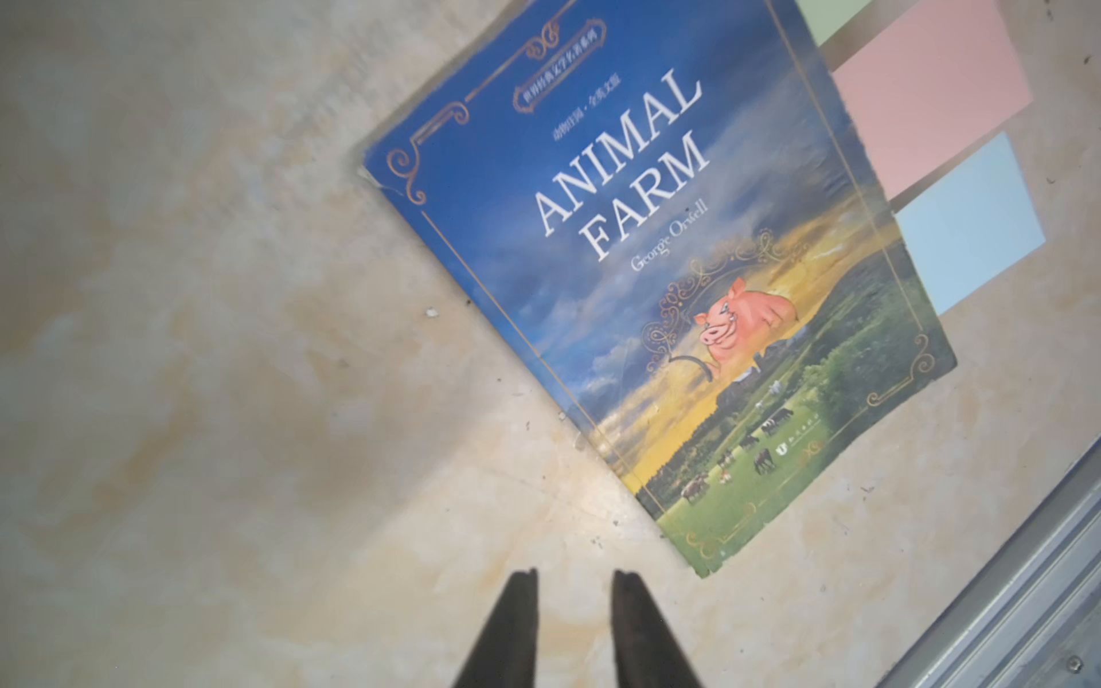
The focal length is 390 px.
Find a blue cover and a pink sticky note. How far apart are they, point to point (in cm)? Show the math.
Blue cover: at (628, 175), depth ≈ 13.6 cm
Pink sticky note: at (934, 82), depth ≈ 15.9 cm
Gap in the image plane ≈ 13.9 cm
Depth gap = 15.9 − 13.6 = 2.3 cm
Straight-line distance = √(gap in the image plane² + depth gap²) = √(13.9² + 2.3²) = 14.1 cm
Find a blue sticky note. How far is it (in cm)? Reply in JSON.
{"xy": [969, 225], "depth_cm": 17.3}
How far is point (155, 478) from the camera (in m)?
0.13
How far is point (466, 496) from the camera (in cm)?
15.5
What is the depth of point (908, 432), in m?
0.19
